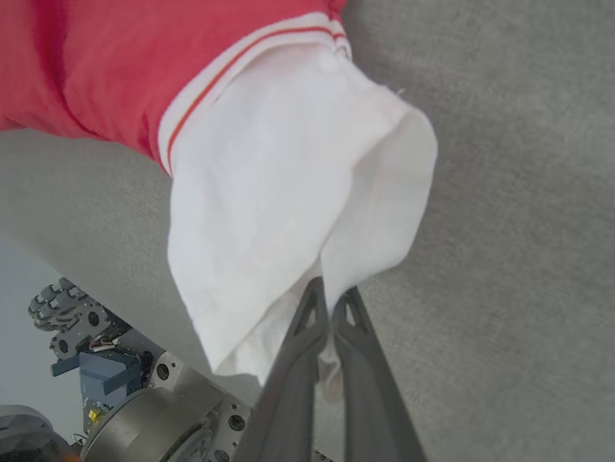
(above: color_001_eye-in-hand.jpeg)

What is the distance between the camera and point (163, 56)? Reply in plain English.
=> Somewhere near 0.131 metres.
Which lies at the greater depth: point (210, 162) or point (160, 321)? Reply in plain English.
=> Point (160, 321), it's more distant.
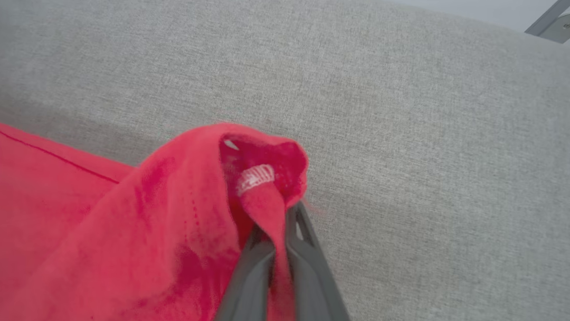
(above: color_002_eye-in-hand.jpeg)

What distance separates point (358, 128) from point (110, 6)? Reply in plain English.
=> My estimate is 0.232 metres.
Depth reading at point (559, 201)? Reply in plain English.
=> Maybe 0.177 metres.
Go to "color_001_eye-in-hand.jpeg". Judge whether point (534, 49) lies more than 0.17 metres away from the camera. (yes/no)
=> no
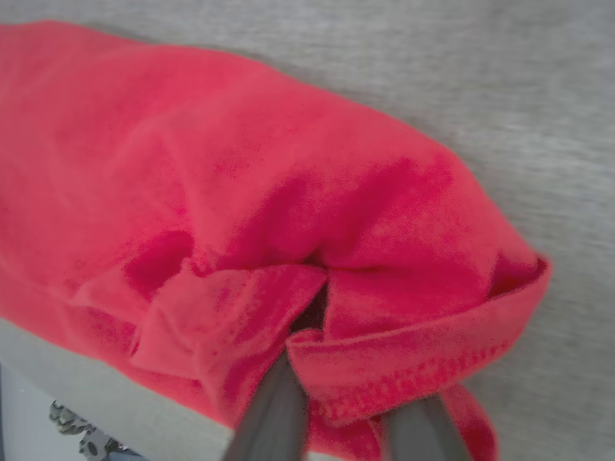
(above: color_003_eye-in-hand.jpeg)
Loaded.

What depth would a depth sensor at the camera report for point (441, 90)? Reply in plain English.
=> Roughly 0.077 metres.
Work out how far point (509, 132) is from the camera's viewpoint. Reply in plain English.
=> That's 0.072 metres.
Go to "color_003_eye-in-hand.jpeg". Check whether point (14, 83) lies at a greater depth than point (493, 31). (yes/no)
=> yes
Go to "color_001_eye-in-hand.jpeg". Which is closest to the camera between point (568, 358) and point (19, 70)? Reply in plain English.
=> Looks like point (568, 358).
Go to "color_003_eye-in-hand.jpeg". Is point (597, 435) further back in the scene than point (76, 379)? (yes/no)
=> no
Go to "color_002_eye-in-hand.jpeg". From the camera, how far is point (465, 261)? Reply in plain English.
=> It's about 0.160 metres away.
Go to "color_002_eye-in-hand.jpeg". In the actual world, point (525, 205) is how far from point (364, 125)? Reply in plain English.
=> Roughly 0.118 metres in a straight line.
